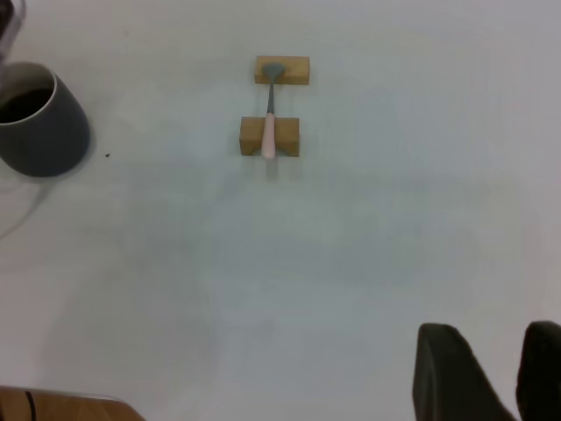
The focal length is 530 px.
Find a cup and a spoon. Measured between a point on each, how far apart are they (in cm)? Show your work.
Cup: pixel (39, 132), depth: about 49.7 cm
Spoon: pixel (270, 118), depth: about 54.4 cm
Gap in the image plane: about 21.3 cm
Depth gap = 54.4 - 49.7 = 4.7 cm
Total distance = sqrt(gap in the image plane^2 + depth gap^2) = sqrt(21.3^2 + 4.7^2) = 21.8 cm
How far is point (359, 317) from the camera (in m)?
0.47
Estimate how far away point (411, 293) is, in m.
0.48
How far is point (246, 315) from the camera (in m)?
0.48
